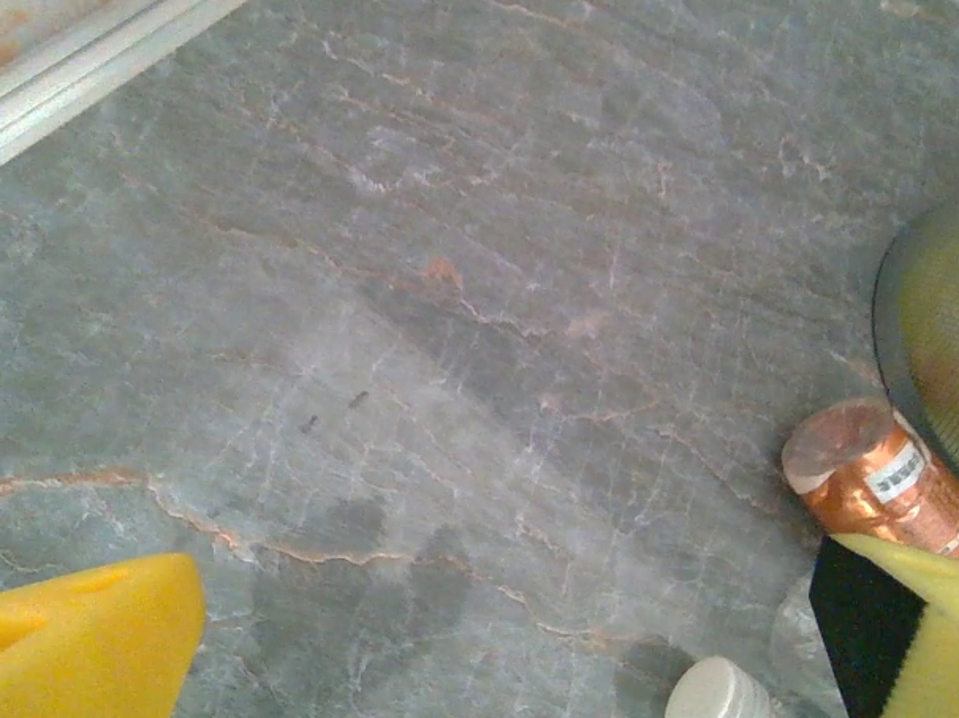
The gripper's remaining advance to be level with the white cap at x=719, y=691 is 8.7 centimetres.
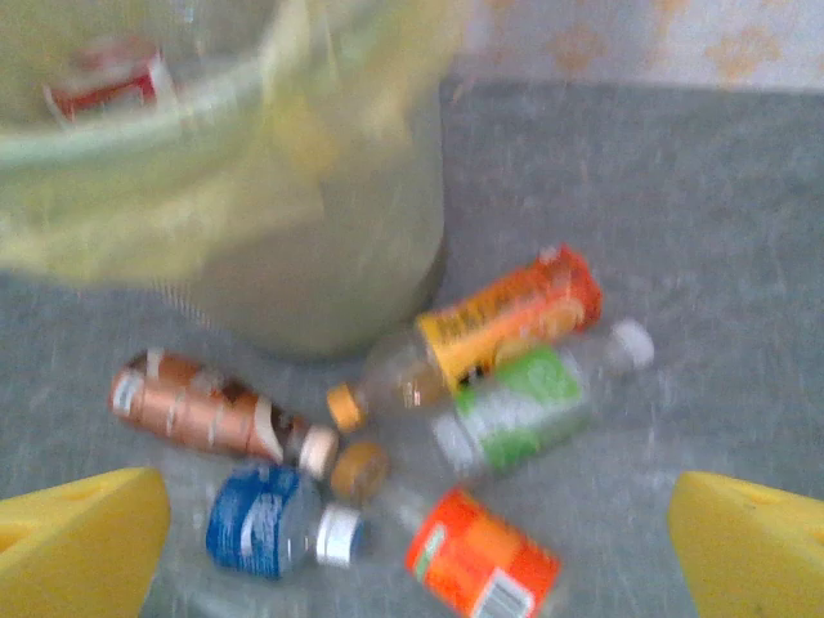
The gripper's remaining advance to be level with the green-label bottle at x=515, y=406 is 18.8 centimetres.
